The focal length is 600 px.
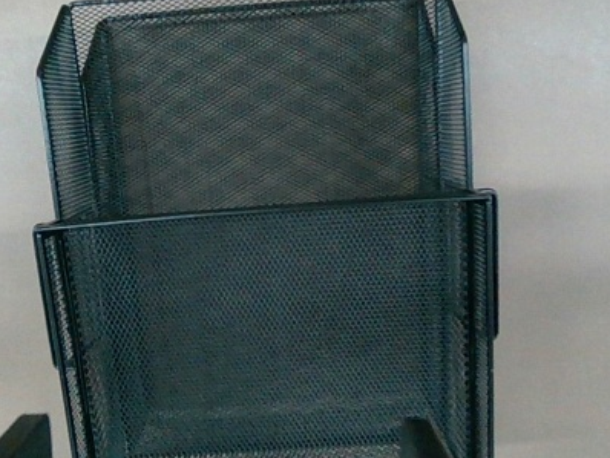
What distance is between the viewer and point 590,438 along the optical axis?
0.515m

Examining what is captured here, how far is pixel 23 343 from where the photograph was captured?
48.3cm

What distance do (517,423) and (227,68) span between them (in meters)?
0.377

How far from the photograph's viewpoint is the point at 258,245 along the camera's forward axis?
47.2cm

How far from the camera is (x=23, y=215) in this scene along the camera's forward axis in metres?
0.464

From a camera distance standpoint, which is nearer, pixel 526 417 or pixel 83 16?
pixel 83 16

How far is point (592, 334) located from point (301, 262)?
0.246m

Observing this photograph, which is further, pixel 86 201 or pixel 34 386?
pixel 34 386

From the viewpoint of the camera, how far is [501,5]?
449 mm

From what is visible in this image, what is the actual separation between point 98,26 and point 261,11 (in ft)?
0.398

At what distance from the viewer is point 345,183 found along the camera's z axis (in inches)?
18.45

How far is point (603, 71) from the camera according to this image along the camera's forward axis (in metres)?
0.461

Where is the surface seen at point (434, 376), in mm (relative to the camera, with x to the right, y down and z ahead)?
(105, 120, 493)

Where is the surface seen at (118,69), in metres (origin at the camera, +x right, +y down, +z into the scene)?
(-0.143, -0.123, 0.446)

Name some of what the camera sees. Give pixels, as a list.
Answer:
- black mesh basket (267, 351)

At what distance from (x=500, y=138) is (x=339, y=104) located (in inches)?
5.03

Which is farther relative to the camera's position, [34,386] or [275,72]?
[34,386]

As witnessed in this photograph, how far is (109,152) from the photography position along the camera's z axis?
44.4 cm
